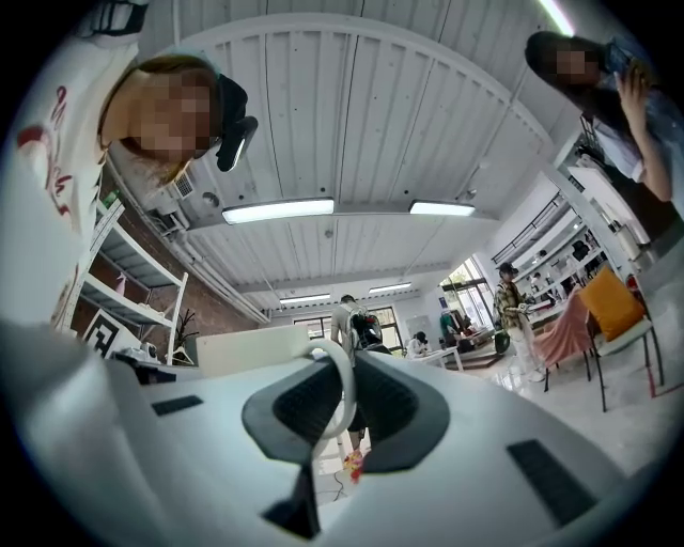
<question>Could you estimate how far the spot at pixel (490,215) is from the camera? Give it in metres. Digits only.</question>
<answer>2.634</answer>
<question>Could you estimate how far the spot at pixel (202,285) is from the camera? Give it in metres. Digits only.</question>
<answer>2.346</answer>
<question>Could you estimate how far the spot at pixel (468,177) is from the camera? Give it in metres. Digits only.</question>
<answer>1.939</answer>
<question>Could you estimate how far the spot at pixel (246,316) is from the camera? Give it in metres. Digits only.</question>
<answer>4.010</answer>
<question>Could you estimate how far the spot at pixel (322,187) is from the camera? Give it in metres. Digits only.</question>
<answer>1.849</answer>
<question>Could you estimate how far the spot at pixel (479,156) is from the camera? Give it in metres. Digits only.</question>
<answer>1.620</answer>
